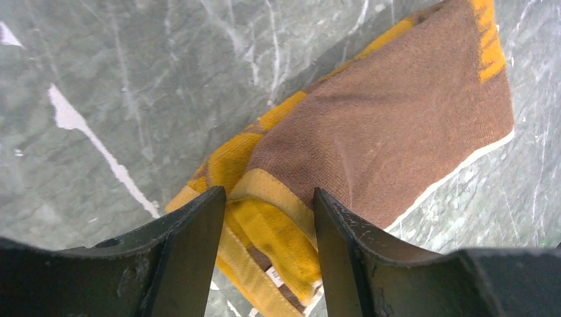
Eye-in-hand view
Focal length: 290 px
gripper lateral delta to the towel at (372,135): 0.064 metres right
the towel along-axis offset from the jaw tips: 0.045 metres
